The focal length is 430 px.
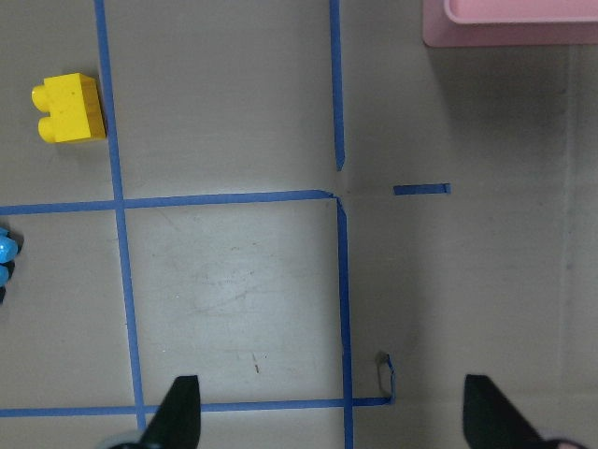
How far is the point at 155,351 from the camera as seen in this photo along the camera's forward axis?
0.49 m

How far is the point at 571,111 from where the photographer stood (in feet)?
1.46

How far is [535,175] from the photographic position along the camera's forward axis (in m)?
0.46

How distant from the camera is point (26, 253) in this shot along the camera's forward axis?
476mm

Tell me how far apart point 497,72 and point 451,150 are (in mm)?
89

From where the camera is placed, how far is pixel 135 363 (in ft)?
1.61

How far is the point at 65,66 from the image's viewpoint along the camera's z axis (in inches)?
17.70

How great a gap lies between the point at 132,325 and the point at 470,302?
1.234 feet

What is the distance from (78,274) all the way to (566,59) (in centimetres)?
56.3

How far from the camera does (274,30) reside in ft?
1.45

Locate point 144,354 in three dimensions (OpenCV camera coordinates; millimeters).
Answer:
(-178, 144, 490)

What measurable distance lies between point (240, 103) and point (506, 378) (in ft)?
1.38

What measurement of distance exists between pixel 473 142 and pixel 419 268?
14.4cm

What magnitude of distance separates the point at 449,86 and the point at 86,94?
36.6cm

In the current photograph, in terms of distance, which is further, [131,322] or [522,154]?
[131,322]

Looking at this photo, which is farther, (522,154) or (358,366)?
(358,366)

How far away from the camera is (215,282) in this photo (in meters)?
0.48

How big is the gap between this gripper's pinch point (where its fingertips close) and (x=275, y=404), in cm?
36.8

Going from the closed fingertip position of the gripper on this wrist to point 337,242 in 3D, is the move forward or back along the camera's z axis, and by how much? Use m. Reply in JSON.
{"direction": "forward", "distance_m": 0.309}

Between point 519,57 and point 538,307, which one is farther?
point 538,307

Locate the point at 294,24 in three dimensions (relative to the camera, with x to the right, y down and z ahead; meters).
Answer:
(-0.007, -0.205, 0.440)

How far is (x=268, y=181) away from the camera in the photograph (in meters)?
0.46

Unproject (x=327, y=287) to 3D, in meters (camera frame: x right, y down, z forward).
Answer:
(0.029, 0.067, 0.476)

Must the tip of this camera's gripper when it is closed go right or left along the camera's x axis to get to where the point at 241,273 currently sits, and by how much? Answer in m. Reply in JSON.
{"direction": "left", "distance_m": 0.078}

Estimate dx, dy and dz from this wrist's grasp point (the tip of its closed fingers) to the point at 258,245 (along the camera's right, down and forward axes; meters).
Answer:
(-0.059, -0.037, 0.311)
